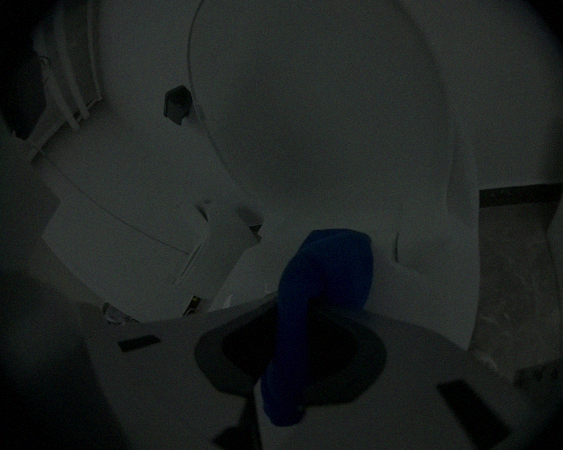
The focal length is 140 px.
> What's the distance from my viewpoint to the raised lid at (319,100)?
Around 11.6 centimetres.
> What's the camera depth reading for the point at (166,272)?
The depth is 127.7 centimetres.
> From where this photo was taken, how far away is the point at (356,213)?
Close to 16.9 centimetres.
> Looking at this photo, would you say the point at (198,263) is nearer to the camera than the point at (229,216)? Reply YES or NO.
YES
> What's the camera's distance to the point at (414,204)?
Close to 11.0 centimetres.
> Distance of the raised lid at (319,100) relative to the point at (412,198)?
That's roughly 13.7 centimetres.
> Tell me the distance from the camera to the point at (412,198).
That's 11.1 centimetres.
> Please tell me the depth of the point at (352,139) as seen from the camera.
12.2 centimetres from the camera.
